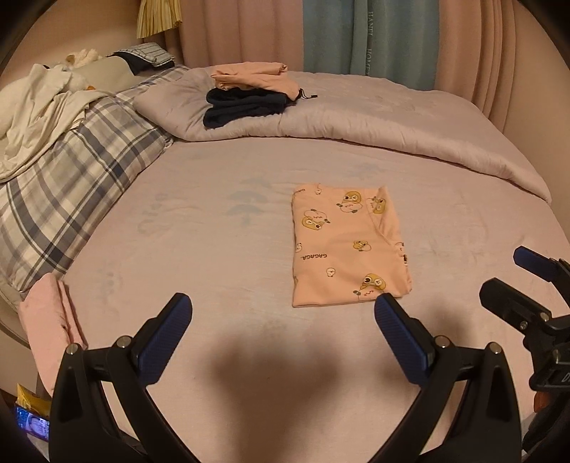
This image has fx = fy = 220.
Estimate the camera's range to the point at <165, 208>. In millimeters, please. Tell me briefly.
Depth: 380 millimetres.

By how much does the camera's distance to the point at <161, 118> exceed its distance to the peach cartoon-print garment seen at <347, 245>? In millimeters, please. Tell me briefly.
Looks like 198 millimetres.

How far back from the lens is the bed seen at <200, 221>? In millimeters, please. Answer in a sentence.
That's 351 millimetres.

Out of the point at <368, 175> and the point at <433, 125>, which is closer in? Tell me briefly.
The point at <368, 175>, it seems.

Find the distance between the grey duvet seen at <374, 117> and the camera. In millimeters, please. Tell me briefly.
About 470 millimetres from the camera.

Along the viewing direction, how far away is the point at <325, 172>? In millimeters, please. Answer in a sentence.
I'd estimate 420 millimetres.

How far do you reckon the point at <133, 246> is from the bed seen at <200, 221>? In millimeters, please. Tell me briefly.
About 131 millimetres.

